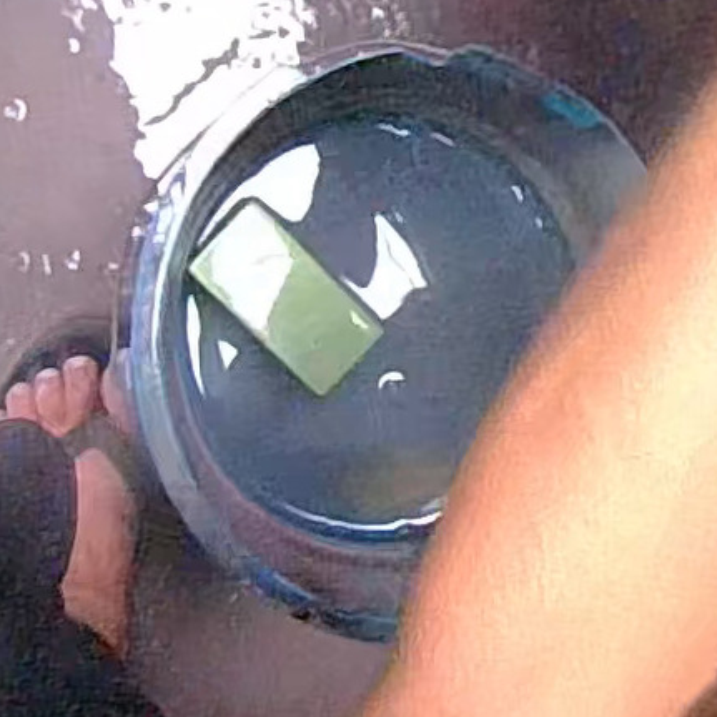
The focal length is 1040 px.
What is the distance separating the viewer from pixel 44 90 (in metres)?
0.62

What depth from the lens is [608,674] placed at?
26.6 cm

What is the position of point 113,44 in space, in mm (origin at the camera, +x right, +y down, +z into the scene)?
(-149, -190, 625)

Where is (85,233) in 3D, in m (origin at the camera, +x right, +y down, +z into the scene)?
(-0.171, -0.078, 0.641)

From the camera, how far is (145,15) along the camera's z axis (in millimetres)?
627

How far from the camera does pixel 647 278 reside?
0.838ft

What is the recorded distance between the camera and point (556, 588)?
0.26m

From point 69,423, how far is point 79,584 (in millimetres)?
108

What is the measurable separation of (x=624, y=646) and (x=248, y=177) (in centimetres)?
32.5

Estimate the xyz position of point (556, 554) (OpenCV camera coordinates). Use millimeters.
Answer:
(47, 48, 256)

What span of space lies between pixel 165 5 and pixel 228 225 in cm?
19.1

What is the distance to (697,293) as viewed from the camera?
0.25 metres

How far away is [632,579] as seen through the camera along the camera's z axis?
0.26m

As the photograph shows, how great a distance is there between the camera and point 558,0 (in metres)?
0.69

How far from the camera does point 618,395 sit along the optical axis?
25.2 cm
